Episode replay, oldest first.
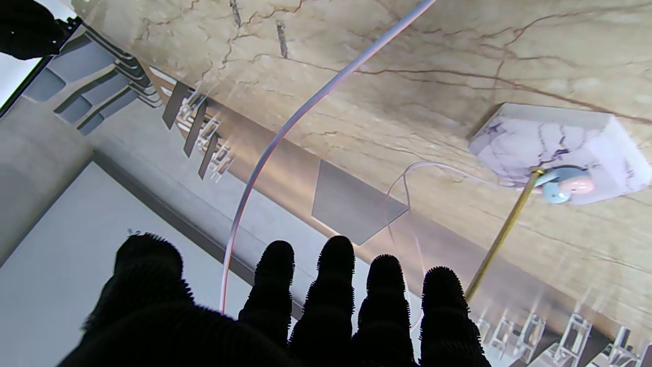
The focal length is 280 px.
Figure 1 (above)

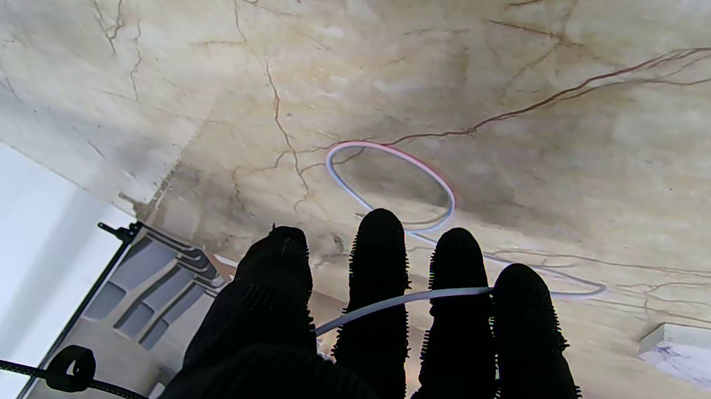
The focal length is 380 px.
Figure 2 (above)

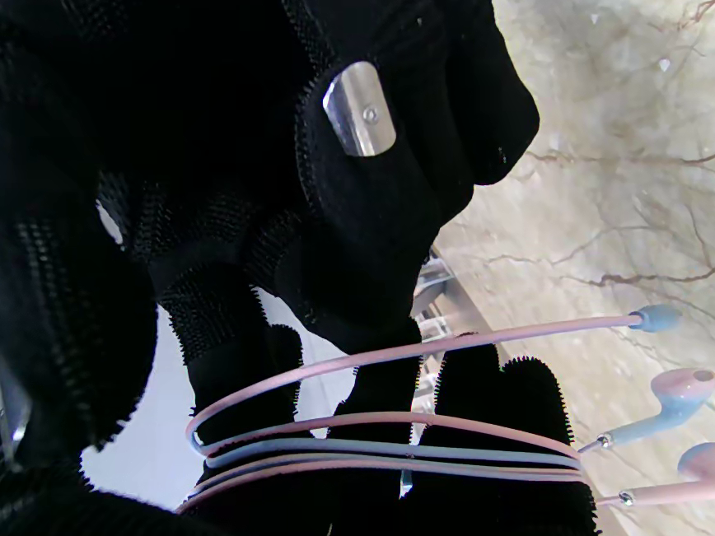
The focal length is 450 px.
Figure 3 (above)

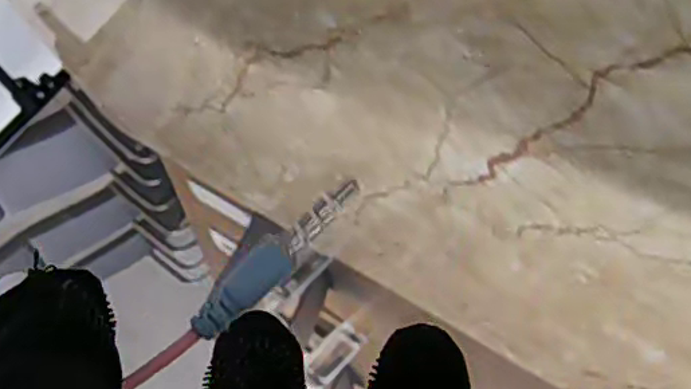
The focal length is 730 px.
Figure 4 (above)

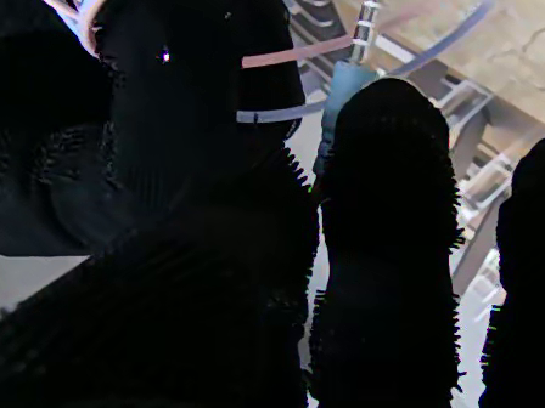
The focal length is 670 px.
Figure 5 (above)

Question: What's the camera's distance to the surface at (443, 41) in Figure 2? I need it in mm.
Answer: Around 117 millimeters

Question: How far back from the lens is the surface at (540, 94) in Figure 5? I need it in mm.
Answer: Around 503 millimeters

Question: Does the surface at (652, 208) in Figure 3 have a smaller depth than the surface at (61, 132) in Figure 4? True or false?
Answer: True

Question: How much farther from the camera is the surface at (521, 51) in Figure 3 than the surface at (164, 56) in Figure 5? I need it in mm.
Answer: 195 millimeters

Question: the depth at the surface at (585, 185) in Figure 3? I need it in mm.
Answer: Around 291 millimeters

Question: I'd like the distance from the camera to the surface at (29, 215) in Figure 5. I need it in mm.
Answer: Around 145 millimeters

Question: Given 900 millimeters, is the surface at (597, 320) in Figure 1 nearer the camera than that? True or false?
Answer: True

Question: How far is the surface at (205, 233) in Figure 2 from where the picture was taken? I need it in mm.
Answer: Around 676 millimeters

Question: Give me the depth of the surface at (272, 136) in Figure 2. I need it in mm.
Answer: Around 223 millimeters

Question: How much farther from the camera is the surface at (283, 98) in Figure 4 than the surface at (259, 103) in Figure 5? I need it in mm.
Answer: 292 millimeters

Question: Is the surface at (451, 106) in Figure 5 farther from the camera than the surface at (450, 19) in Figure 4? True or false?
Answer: True

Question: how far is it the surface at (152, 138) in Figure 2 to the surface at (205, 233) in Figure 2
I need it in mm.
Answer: Around 386 millimeters

